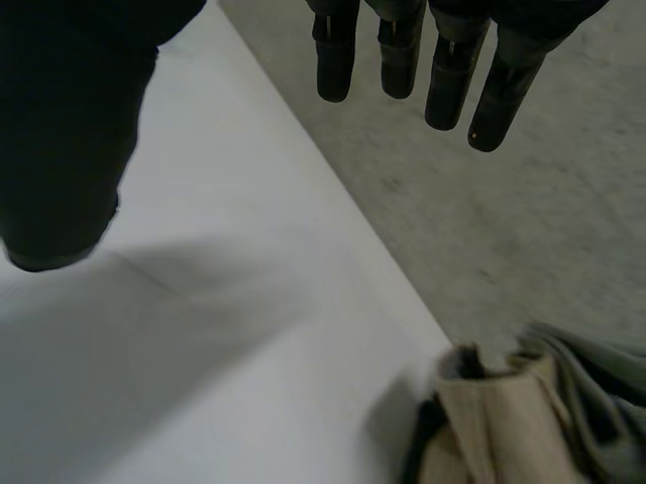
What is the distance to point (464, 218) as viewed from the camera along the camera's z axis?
633 millimetres

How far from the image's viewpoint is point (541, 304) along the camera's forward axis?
605 mm

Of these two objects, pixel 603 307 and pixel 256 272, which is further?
pixel 603 307

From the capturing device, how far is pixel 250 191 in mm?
384

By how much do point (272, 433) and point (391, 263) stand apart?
450mm

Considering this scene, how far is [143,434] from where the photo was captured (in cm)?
17.1

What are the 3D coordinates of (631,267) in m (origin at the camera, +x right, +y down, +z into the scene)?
(0.441, 0.041, 0.557)

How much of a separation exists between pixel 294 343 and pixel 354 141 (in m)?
0.47

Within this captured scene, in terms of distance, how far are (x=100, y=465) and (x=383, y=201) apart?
1.912 ft

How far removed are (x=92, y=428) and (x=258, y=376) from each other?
0.10m

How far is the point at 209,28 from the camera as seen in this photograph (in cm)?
60.4

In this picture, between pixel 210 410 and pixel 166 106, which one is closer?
pixel 210 410

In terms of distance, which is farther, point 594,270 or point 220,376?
point 594,270

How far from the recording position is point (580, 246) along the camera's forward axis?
57.7 cm

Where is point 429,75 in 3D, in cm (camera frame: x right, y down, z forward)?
(17.4, -25.9, 62.7)

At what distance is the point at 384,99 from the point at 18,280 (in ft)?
1.97

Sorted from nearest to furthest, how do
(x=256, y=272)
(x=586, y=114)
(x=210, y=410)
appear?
(x=210, y=410) < (x=256, y=272) < (x=586, y=114)

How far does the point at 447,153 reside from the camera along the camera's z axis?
63.2 centimetres

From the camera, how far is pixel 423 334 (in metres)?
0.56

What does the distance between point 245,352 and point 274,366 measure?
25 millimetres

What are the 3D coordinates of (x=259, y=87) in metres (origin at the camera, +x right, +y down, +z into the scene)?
(-0.096, -0.245, 0.641)

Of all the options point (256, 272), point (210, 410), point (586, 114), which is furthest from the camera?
point (586, 114)

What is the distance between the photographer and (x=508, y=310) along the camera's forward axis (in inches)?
24.55
